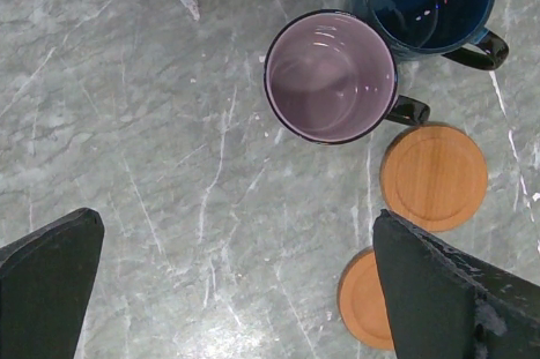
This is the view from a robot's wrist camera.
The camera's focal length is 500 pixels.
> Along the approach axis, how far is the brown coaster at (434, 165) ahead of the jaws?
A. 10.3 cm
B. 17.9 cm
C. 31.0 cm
B
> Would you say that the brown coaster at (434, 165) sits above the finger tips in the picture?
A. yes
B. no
A
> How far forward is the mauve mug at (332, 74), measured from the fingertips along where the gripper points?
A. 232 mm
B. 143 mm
A
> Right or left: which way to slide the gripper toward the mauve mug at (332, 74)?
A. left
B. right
B
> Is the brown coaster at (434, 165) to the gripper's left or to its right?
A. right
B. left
A
